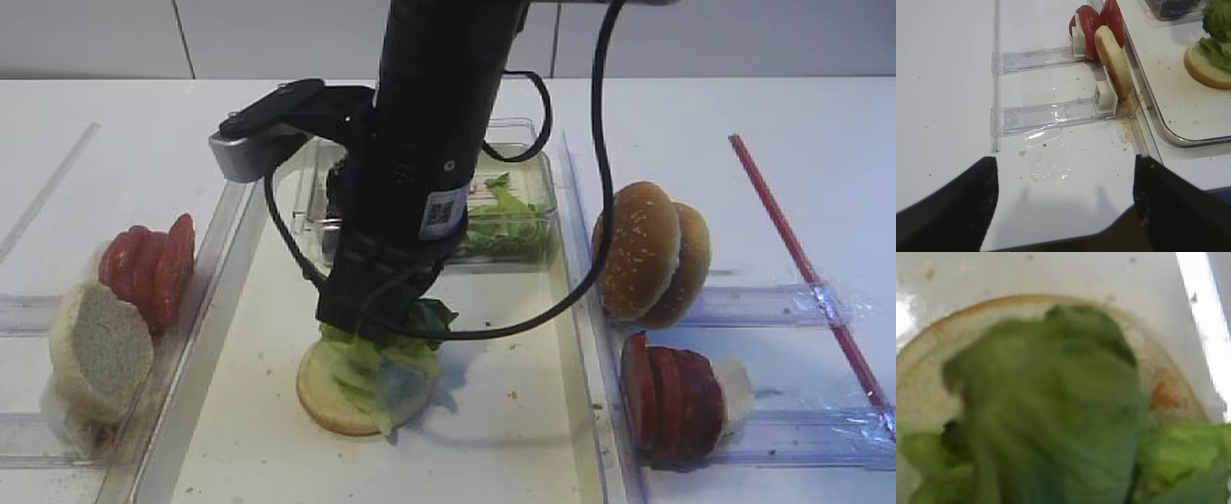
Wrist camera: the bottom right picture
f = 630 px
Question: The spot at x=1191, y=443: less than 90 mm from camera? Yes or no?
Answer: No.

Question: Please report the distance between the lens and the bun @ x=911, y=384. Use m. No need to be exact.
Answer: 0.17 m.

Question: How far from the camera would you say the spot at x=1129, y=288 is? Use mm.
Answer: 172 mm.

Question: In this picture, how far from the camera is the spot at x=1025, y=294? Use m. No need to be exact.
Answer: 0.17 m.

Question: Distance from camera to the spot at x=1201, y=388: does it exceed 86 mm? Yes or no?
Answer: Yes.

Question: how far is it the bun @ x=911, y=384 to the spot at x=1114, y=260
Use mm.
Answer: 63 mm.

